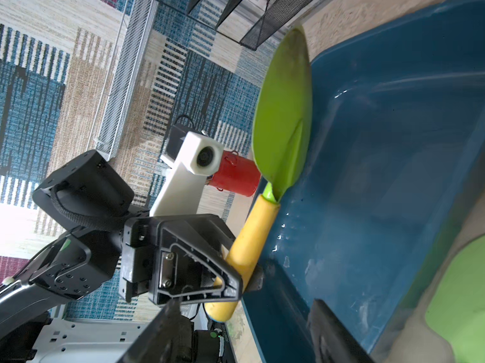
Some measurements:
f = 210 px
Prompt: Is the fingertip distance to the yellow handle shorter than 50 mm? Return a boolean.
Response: false

